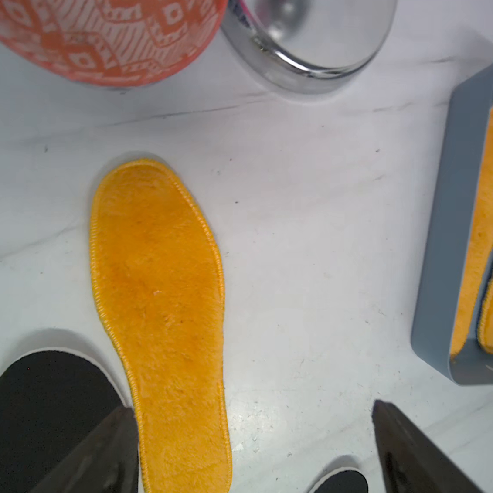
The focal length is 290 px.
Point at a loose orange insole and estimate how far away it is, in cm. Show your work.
Position in the image: (158, 304)
Endpoints: (111, 342), (222, 329)
Apparent span = √((222 − 111)² + (342 − 329)²) = 112 px
True span ≈ 7.0 cm
Distance from the camera = focal length × true span ÷ apparent span = 290 × 7.0 ÷ 112 = 18.1 cm
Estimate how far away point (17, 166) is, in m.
0.158
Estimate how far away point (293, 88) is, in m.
0.212
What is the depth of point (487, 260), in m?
0.315
